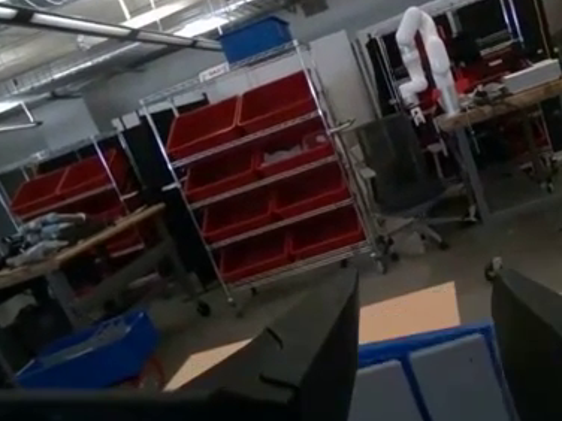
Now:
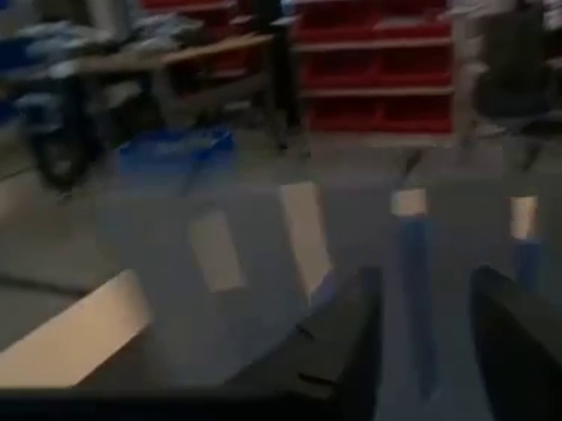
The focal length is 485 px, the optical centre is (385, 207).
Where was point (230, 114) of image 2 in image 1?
[138, 291]
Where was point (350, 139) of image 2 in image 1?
[270, 275]
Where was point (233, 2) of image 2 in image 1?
[114, 183]
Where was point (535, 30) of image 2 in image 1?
[406, 126]
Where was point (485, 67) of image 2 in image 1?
[372, 172]
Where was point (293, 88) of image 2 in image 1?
[199, 246]
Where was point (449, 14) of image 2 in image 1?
[328, 133]
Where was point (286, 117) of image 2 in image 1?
[197, 276]
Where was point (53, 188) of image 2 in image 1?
out of view
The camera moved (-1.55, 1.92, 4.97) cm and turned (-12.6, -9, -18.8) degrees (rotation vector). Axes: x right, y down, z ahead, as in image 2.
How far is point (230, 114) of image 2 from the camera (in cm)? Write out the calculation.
Same point in image 1: (138, 291)
Lens distortion: small
Corrected for the turn = (138, 291) rotated by (12.6, 9, 18.8) degrees = (230, 116)
Shift in y = 116 − 114 = 2 px, too small to triangulate
Estimated depth ≈ 376.8 cm
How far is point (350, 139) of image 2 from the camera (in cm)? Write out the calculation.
Same point in image 1: (270, 275)
Lens distortion: small
Corrected for the turn = (270, 275) rotated by (12.6, 9, 18.8) degrees = (349, 142)
Shift in y = 142 − 139 = 3 px, too small to triangulate
Estimated depth ≈ 354.7 cm
